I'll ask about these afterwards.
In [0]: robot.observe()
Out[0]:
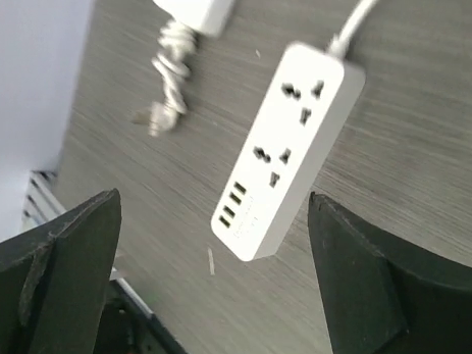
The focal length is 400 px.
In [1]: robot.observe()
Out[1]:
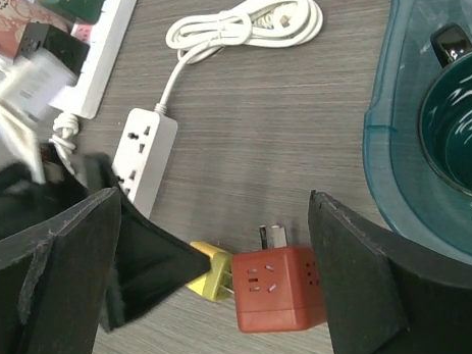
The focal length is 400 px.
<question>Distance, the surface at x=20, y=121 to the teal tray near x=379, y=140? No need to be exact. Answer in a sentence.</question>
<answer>Going straight from the surface at x=20, y=121 to the teal tray near x=379, y=140 covers 8 in.</answer>
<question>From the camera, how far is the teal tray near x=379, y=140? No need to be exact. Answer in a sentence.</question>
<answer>Relative to the camera, the teal tray near x=379, y=140 sits at a depth of 9 in.</answer>
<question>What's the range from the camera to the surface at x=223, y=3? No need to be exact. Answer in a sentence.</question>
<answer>The camera is separated from the surface at x=223, y=3 by 17 in.</answer>
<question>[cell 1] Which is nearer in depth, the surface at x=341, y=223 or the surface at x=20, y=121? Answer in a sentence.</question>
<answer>Of the surface at x=341, y=223 and the surface at x=20, y=121, the camera is closer to the surface at x=341, y=223.</answer>
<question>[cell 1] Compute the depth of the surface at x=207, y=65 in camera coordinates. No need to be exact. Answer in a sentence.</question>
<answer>The camera is separated from the surface at x=207, y=65 by 17 in.</answer>
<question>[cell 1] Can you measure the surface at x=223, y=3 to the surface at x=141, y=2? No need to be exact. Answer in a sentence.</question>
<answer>Going straight from the surface at x=223, y=3 to the surface at x=141, y=2 covers 5 in.</answer>
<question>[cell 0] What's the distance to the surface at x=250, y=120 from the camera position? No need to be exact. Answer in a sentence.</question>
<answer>The range from the camera to the surface at x=250, y=120 is 13 in.</answer>
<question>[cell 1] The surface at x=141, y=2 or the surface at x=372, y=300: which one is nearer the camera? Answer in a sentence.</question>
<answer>Of the surface at x=141, y=2 and the surface at x=372, y=300, nearest the camera position is the surface at x=372, y=300.</answer>
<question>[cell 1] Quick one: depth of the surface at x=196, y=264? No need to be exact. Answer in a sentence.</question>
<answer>The surface at x=196, y=264 lies at roughly 11 in from the camera.</answer>
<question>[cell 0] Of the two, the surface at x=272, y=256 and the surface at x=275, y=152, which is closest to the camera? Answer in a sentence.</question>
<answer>Looking at the surface at x=272, y=256 and the surface at x=275, y=152, what sits nearer the lens is the surface at x=275, y=152.</answer>
